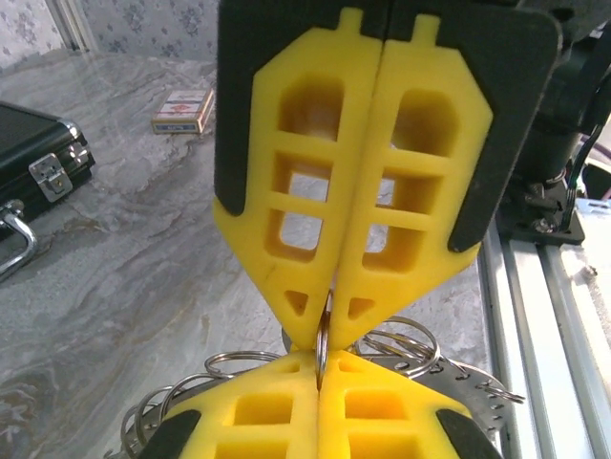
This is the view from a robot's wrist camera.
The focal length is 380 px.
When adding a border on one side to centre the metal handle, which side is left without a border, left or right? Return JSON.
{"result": "right"}
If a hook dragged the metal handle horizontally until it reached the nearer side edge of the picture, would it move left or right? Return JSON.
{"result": "left"}
